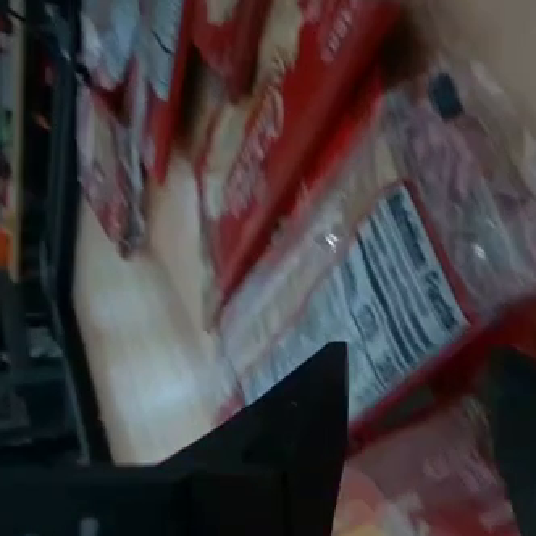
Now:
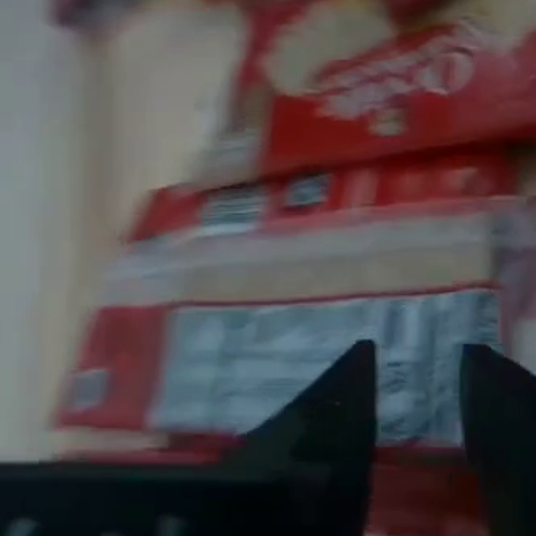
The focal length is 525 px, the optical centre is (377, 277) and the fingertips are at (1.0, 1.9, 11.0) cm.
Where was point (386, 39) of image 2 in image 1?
[246, 122]
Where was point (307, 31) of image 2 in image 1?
[215, 157]
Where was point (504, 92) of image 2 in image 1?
[305, 95]
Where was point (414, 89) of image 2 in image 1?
[266, 148]
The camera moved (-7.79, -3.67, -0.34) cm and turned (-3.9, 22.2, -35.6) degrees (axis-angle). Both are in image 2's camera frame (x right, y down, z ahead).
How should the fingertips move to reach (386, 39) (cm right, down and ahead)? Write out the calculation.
Same point in image 1: (246, 122)
Lens distortion: small
With the camera's turn undone = (246, 122) rotated by (3.9, -22.2, 35.6) degrees = (162, -67)
Shift in x = 162 − 386 = -224 px
Pixels from centre = 162 − 377 = -215 px
Depth = (focal length × move right − pixels from centre × move ahead) / shift = (525 × (-7.79) − (-215) × (-0.34)) / (-224) = (-4089.75 − 73.1) / (-224) = -4162.85 / (-224) = 18.6 cm
Right of the camera = (x − centre x) × depth / focal length = (386 − 377) × 18.6 / 525 = 0.3 cm
Down from the camera = (y − centre y) × depth / focal length = (39 − 277) × 18.6 / 525 = -8.4 cm
From the fingertips = (right, down, depth) − fingertips = (0.3, -8.4, 18.6) − (1.0, 1.9, 11.0) = (-0.7, -10.3, 7.6) cm
Between the fingers? no
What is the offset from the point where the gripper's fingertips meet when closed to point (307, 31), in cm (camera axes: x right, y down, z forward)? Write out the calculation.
Same point in image 1: (215, 157)
Lens distortion: small
With the camera's turn undone = (215, 157) rotated by (3.9, -22.2, 35.6) degrees = (102, -64)
Shift in x = 102 − 307 = -205 px
Pixels from centre = 102 − 377 = -275 px
Depth = (focal length × move right − pixels from centre × move ahead) / shift = (525 × (-7.79) − (-275) × (-0.34)) / (-205) = (-4089.75 − 93.5) / (-205) = -4183.25 / (-205) = 20.4 cm
Right of the camera = (x − centre x) × depth / focal length = (307 − 377) × 20.4 / 525 = -2.7 cm
Down from the camera = (y − centre y) × depth / focal length = (31 − 277) × 20.4 / 525 = -9.6 cm
From the fingertips = (right, down, depth) − fingertips = (-2.7, -9.6, 20.4) − (1.0, 1.9, 11.0) = (-3.7, -11.5, 9.4) cm
Between the fingers? no
